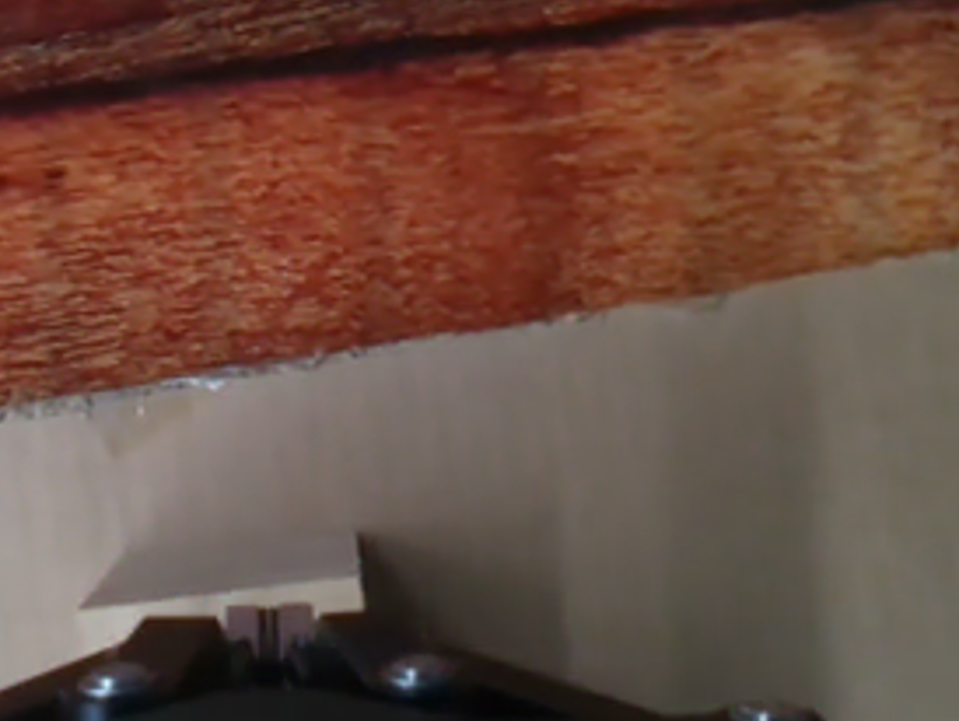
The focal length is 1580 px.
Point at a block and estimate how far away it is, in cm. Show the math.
Position in the image: (190, 579)
Opposite edges: (83, 605), (359, 562)
Size in the image = √((359 − 83)² + (605 − 562)²) = 279 px
True size ≈ 5.9 cm
Distance from the camera = focal length × true size / size in the image = 1580 × 5.9 / 279 = 33.4 cm
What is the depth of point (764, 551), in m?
0.378
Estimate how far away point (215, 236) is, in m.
0.390
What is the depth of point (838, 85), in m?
0.391
